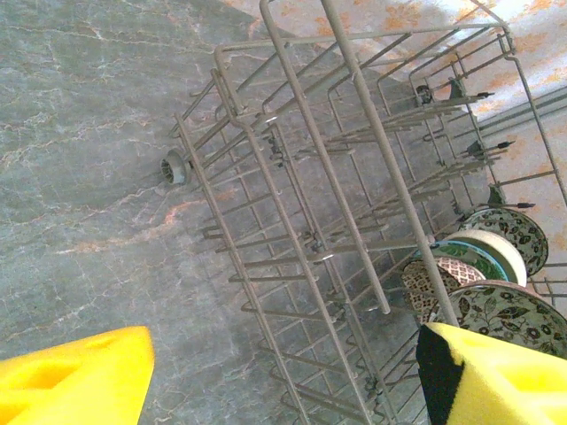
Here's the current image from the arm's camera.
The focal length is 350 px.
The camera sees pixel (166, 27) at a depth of 37.9 centimetres.
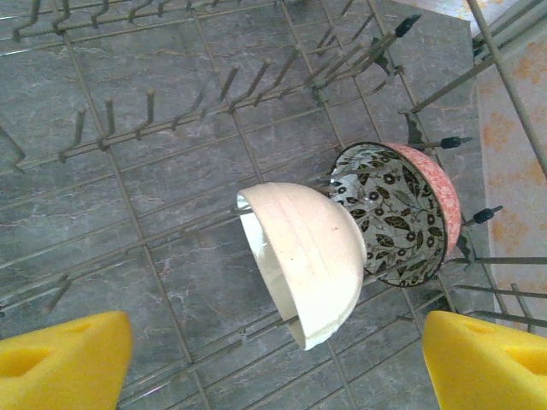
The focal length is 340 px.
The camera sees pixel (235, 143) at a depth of 33.2 centimetres.
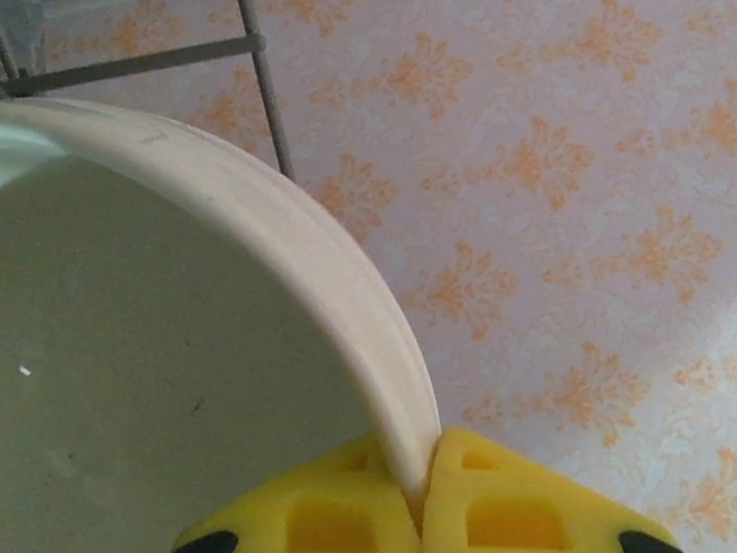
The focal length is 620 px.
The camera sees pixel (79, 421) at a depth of 14.0 centimetres.
